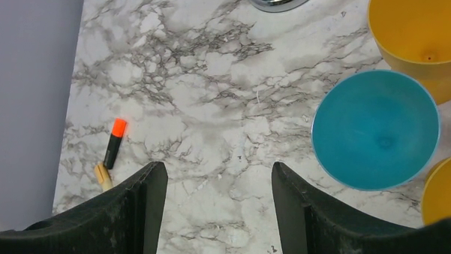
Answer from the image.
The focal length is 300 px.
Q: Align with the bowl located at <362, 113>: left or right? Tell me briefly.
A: Looks like right.
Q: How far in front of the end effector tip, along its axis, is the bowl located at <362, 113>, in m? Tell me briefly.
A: It's 0.091 m.
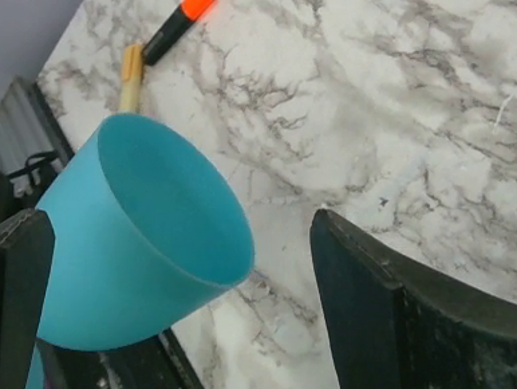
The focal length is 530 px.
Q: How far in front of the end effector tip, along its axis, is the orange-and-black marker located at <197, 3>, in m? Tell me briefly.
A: It's 0.375 m.
